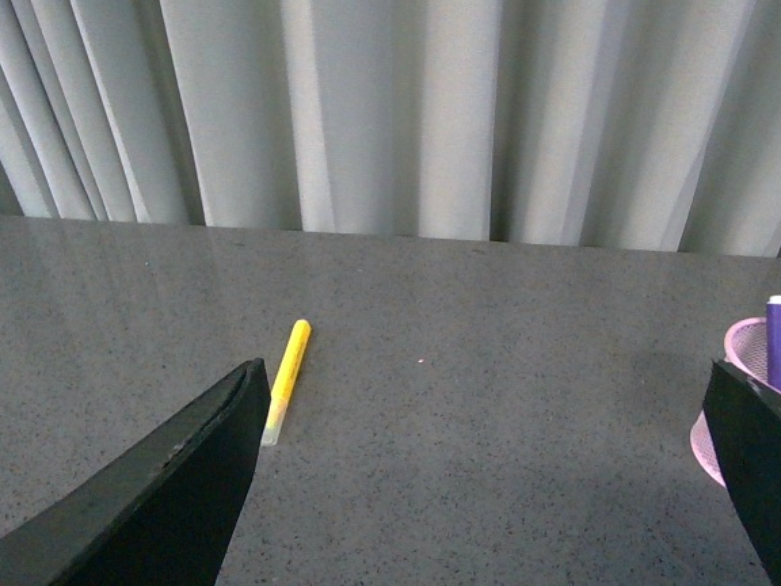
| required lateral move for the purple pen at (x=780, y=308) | Right |
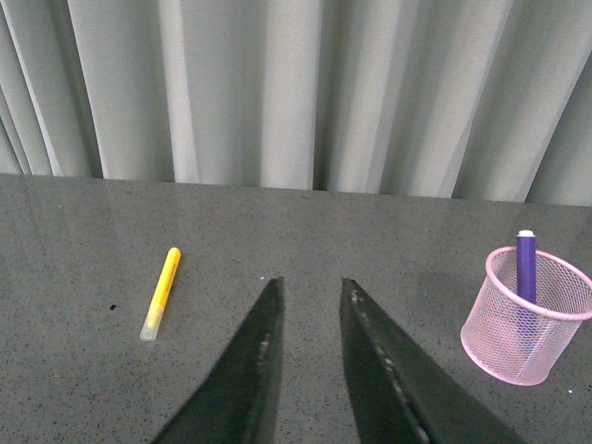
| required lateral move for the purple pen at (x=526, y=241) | Right |
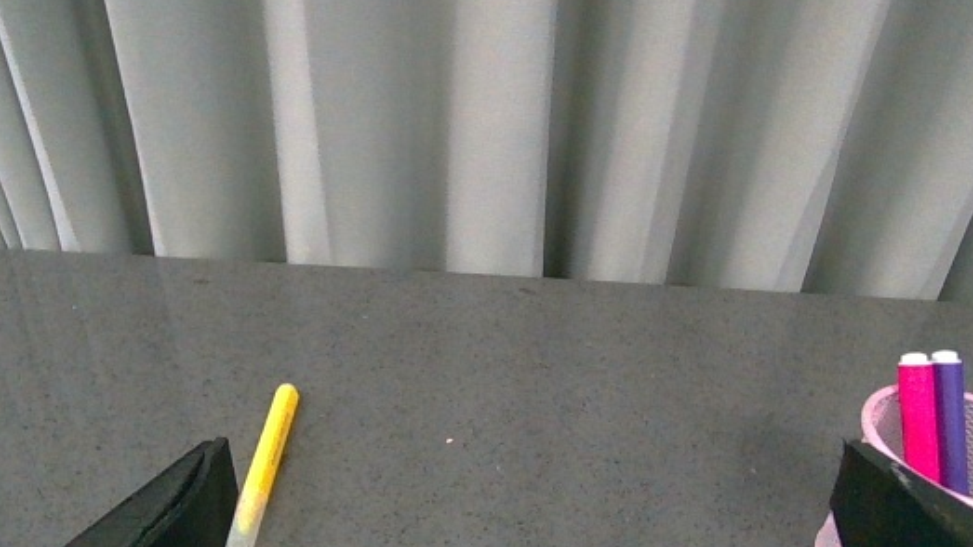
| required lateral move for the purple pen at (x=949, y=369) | Right |
